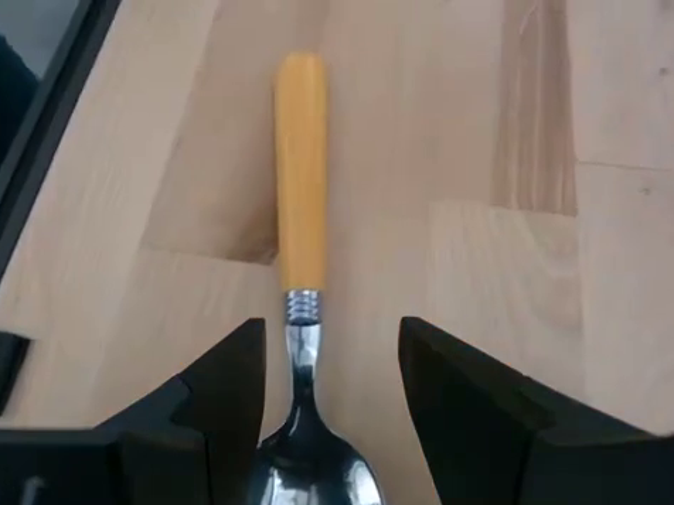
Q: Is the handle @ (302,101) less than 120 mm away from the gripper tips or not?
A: Yes.
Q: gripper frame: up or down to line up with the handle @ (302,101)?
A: Up.
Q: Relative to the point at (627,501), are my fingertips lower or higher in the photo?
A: Higher.
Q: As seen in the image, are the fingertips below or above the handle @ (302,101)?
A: Below.
